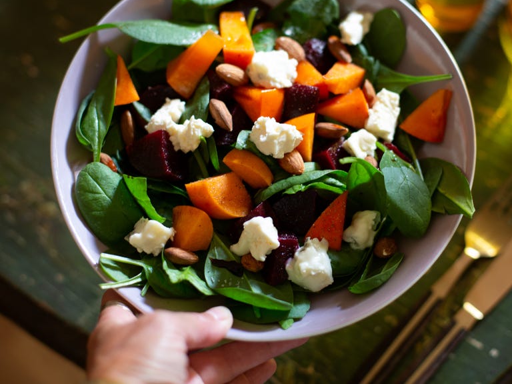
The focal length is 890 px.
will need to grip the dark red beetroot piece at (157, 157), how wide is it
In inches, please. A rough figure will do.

1

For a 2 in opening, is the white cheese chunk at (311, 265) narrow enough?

yes

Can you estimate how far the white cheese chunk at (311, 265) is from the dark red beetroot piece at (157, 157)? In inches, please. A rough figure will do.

4

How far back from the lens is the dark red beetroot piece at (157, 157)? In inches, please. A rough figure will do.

19

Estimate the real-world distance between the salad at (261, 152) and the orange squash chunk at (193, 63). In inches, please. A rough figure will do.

3

